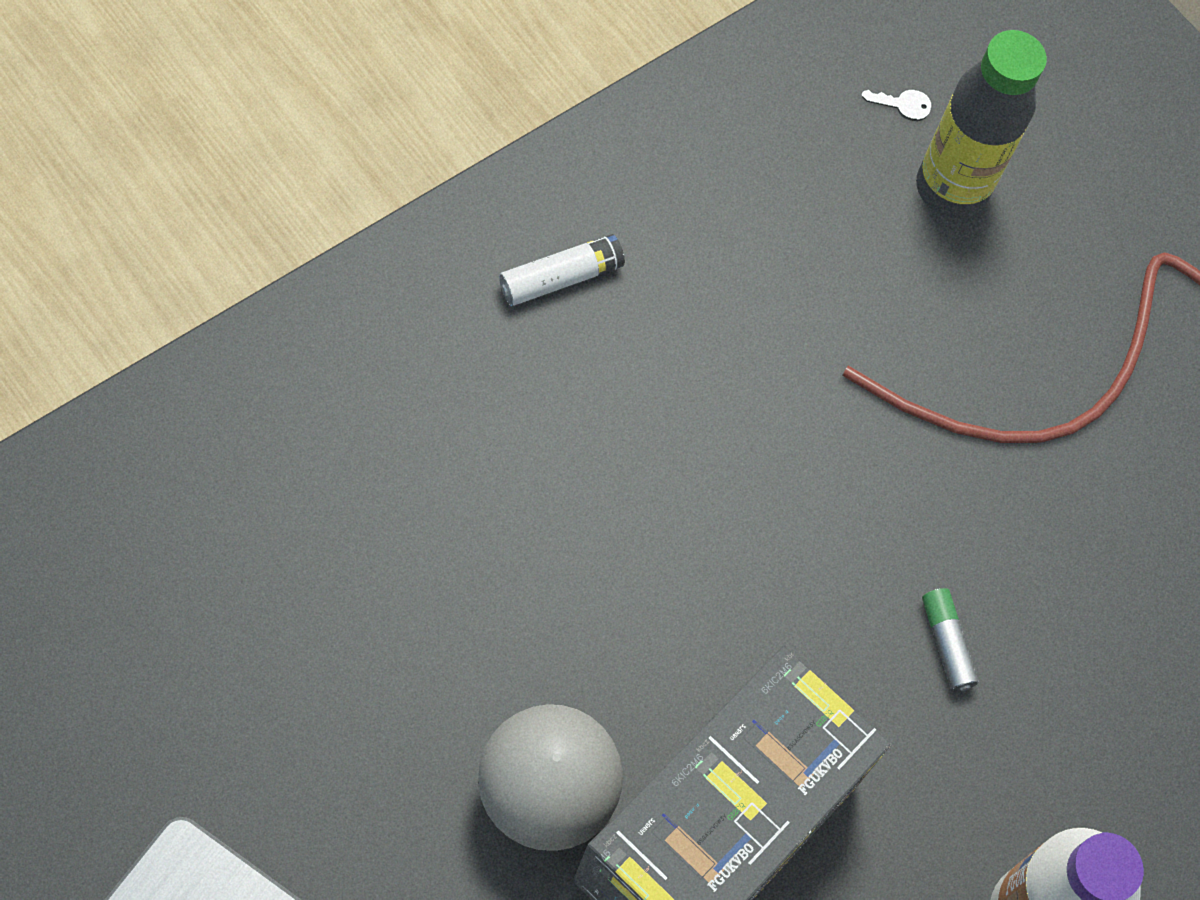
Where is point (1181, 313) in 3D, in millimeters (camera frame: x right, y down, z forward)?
(317, -74, 1138)

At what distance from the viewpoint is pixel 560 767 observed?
3.055ft

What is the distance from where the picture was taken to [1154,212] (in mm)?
1163

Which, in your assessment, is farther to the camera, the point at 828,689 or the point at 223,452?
the point at 223,452

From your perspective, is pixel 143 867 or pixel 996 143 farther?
pixel 996 143

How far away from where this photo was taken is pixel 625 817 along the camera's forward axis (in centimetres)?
91.6

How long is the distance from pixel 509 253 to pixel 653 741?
27.6 cm

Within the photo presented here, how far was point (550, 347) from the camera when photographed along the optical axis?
1091mm

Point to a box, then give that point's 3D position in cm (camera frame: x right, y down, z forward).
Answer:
(737, 794), at (6.1, 15.3, 92.6)

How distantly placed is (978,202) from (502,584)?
0.34 metres

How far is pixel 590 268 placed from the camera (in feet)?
3.59

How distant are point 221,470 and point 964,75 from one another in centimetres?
43.0

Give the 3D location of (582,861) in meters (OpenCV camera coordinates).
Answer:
(-0.008, 0.185, 0.937)

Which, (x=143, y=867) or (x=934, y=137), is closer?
(x=143, y=867)

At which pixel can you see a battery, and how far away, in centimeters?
[950, 640], 103.1 centimeters

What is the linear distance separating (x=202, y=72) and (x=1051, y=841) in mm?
1241

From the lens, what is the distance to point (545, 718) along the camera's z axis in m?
0.95

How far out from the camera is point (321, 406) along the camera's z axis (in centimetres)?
106.4

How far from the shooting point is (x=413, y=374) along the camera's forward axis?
1.08 m
